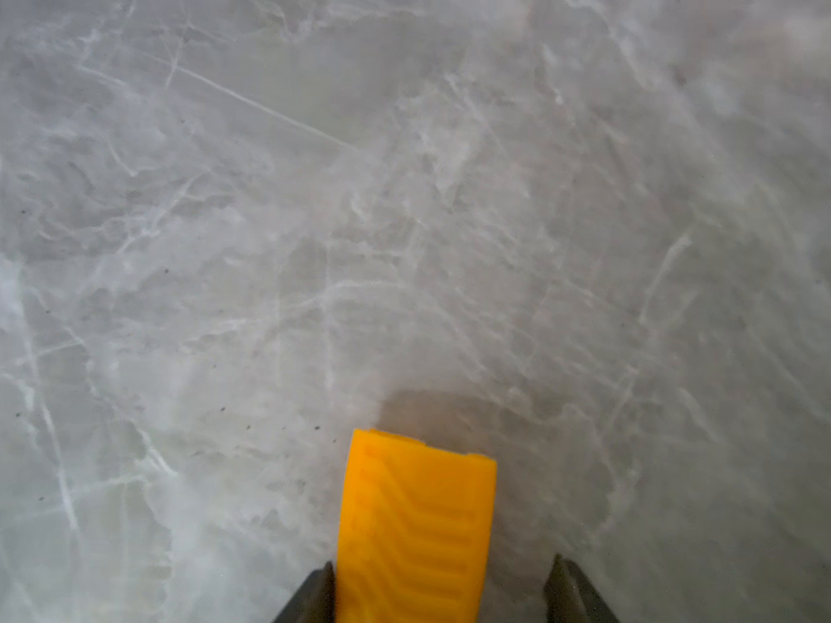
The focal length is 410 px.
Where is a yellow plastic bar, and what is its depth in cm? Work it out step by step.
Pixel: (418, 492)
Edge pixels: (336, 574), (481, 591)
Size in pixels = sqrt((481 - 336)^2 + (591 - 574)^2) = 146 px
Actual size: about 3.1 cm
Depth = focal length * actual size / size in pixels = 410 * 3.1 / 146 = 8.7 cm
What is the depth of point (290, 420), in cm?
10.9
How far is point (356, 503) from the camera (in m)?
0.091
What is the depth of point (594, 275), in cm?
11.1
